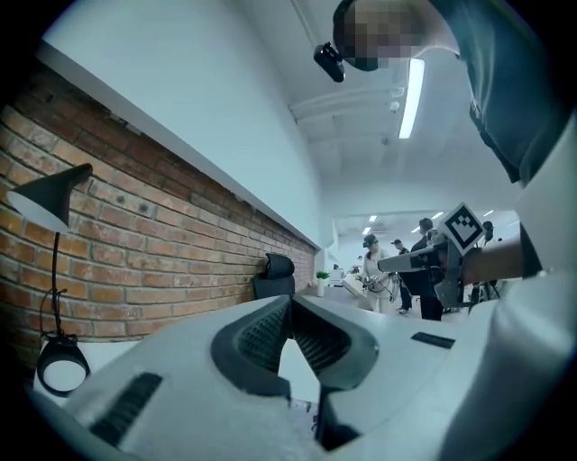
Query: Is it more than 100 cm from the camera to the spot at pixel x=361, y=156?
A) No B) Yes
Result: B) Yes
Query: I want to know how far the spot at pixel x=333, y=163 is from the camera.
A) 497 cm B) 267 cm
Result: B) 267 cm
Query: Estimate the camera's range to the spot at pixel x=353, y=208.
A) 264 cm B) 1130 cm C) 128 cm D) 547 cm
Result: A) 264 cm
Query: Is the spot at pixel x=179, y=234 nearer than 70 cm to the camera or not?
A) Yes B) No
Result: A) Yes
